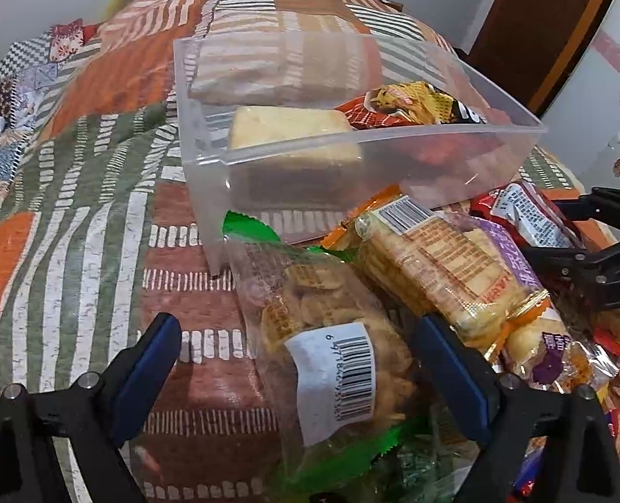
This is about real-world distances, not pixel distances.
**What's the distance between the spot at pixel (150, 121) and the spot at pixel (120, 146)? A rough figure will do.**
~4 centimetres.

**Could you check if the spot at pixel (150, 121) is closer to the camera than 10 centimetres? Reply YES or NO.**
NO.

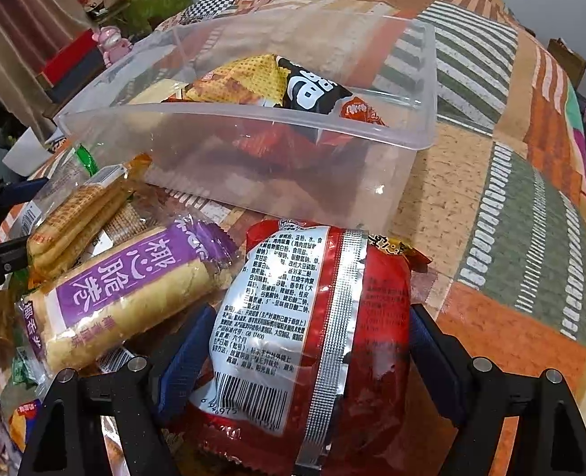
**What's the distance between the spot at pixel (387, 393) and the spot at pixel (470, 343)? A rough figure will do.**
~5 centimetres.

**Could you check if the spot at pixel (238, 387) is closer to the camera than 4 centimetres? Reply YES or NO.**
NO.

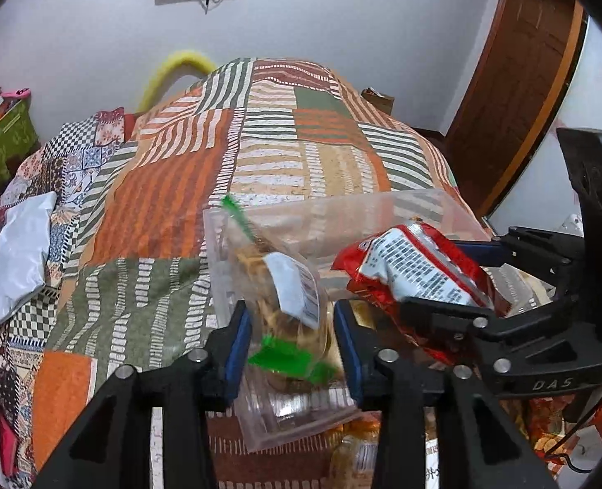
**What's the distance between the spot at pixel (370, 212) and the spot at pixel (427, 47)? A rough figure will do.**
~186 centimetres.

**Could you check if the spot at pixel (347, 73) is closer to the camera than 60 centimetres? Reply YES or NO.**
NO.

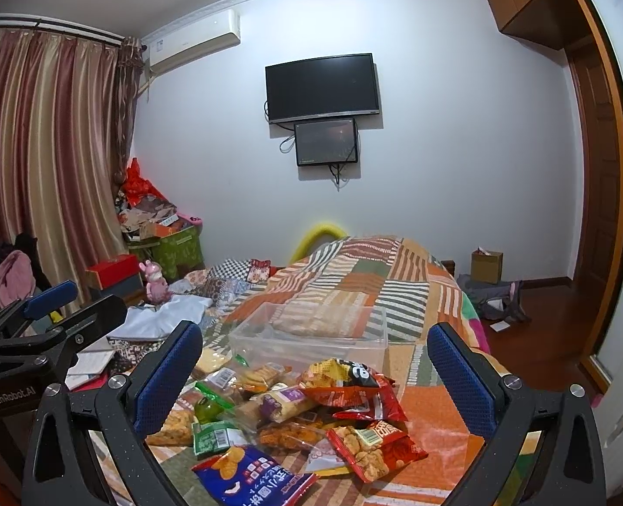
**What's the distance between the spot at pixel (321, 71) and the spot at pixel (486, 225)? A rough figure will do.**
~152 centimetres.

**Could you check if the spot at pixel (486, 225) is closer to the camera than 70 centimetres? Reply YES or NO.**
NO.

